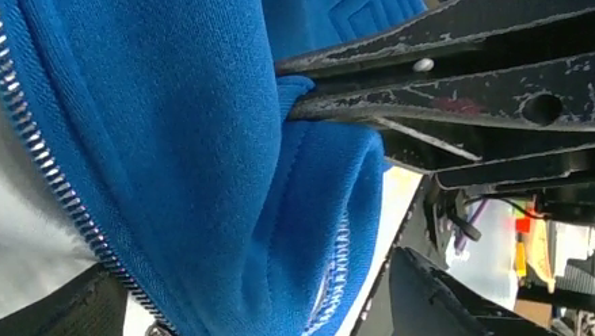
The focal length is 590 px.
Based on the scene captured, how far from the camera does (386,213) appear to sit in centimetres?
40.2

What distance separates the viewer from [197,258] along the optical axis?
0.432ft

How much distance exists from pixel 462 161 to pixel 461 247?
42.2 cm

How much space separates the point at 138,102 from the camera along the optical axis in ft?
0.389

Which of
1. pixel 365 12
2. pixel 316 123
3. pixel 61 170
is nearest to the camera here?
pixel 61 170

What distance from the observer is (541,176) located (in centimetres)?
19.0

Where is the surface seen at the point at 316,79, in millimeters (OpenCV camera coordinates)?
(5, -26, 172)

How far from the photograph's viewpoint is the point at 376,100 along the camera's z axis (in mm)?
166

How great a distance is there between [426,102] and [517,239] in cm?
89.6

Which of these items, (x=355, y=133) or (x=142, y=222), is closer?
(x=142, y=222)

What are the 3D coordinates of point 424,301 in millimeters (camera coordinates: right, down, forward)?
(25, 27, 117)

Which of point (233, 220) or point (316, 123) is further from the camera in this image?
point (316, 123)

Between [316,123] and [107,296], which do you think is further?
[316,123]

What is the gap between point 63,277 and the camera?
0.154 m

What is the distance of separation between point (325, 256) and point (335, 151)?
0.102 ft

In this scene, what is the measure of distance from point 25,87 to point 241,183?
0.160 ft

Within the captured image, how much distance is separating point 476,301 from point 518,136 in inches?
3.34

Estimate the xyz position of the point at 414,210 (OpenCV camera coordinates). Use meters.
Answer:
(0.089, 0.033, 0.456)

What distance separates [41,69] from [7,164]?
28 millimetres

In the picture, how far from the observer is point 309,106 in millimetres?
169

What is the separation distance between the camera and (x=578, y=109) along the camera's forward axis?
15.1 centimetres

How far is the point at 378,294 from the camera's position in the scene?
0.398 meters

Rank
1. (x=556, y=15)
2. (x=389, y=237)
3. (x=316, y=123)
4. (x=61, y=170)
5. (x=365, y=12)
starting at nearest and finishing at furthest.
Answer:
(x=61, y=170)
(x=556, y=15)
(x=316, y=123)
(x=365, y=12)
(x=389, y=237)
